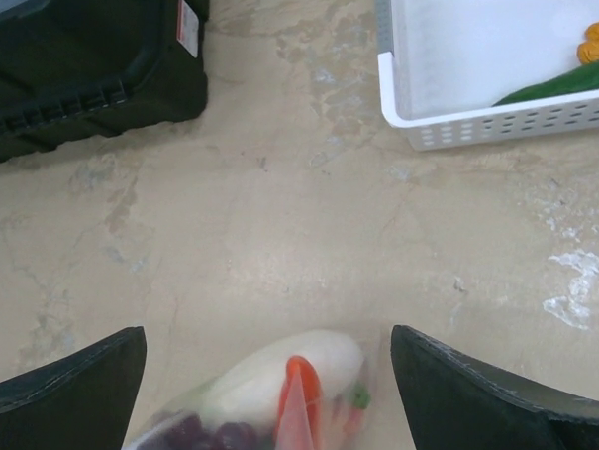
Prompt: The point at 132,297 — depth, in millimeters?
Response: 487mm

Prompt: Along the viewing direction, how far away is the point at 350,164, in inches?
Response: 16.7in

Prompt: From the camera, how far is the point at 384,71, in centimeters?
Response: 33.6cm

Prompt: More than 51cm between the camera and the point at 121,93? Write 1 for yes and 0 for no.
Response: 0

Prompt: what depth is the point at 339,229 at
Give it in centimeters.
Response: 41.6cm

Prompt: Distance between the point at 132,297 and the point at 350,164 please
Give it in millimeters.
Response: 291mm

